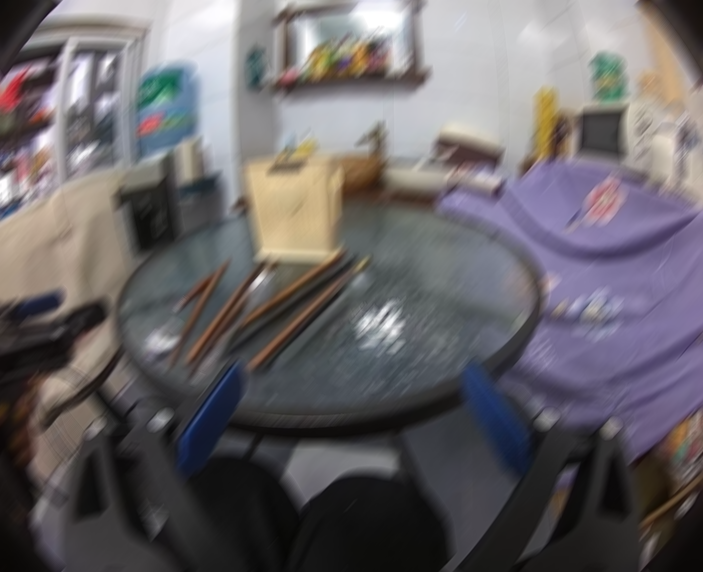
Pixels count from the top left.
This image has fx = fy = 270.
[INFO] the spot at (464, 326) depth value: 25.8 cm
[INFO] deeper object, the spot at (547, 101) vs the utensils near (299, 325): the spot at (547, 101)
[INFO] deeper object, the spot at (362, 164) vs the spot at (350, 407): the spot at (362, 164)
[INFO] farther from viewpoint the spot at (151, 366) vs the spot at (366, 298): the spot at (366, 298)
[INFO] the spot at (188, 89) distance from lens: 75.8 cm
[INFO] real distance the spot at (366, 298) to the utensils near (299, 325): 9.1 cm
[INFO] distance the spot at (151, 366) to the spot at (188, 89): 117.1 cm
